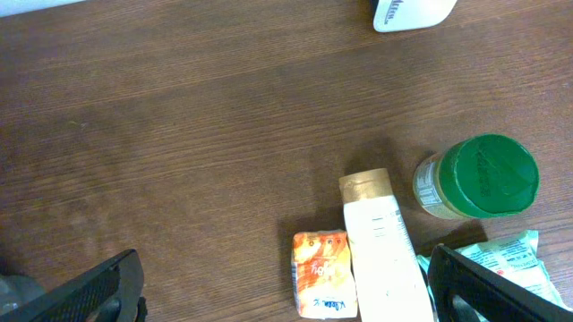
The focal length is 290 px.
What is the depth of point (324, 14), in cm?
35.7
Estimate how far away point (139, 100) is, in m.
0.336
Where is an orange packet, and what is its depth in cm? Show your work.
Pixel: (323, 280)
Edges: (293, 278), (351, 272)
Apparent span = sqrt((351 - 293)^2 + (278 - 272)^2) = 58 px
True span ≈ 5.4 cm
Depth = focal length * true span / apparent span = 290 * 5.4 / 58 = 27.0 cm
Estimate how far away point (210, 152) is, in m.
0.321
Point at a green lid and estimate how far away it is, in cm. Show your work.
Pixel: (488, 174)
Edges: (484, 135), (493, 216)
Apparent span = sqrt((493 - 484)^2 + (216 - 135)^2) = 81 px
True span ≈ 6.4 cm
Depth = focal length * true span / apparent span = 290 * 6.4 / 81 = 22.9 cm
